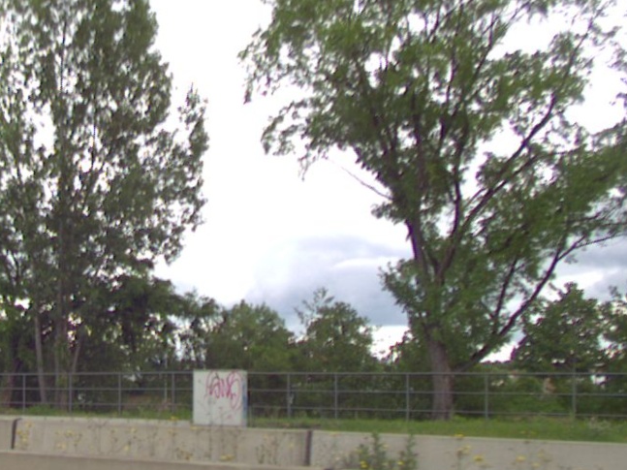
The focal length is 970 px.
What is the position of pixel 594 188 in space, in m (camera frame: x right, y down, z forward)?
(6.97, -1.04, 27.98)

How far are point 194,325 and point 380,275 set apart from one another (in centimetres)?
954

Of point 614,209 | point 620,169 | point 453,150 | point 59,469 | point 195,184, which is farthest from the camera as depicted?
point 195,184

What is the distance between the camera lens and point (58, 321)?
3453cm

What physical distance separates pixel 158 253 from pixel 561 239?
13.5 m

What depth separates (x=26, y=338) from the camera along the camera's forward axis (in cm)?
3610

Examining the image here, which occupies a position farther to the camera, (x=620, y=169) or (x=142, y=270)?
(x=142, y=270)

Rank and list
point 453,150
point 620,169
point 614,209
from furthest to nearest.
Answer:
point 614,209 → point 453,150 → point 620,169

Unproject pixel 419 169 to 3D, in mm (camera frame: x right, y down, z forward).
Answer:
(2813, -1757, 29615)

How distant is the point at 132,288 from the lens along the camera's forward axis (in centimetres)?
3397

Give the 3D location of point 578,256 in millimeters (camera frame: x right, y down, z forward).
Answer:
(7814, 780, 32860)

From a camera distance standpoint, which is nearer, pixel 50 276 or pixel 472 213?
pixel 472 213

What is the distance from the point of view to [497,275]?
102ft

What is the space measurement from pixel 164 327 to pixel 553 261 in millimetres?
13089

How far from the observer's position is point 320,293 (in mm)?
36442

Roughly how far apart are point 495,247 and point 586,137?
448cm

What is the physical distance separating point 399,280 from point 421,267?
733 millimetres

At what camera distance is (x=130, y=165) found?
125ft

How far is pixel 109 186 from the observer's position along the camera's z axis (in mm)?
39175

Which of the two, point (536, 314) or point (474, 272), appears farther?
point (536, 314)

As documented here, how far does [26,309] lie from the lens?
120 feet

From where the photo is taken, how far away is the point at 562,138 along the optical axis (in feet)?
100

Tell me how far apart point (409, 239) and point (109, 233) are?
1038 centimetres
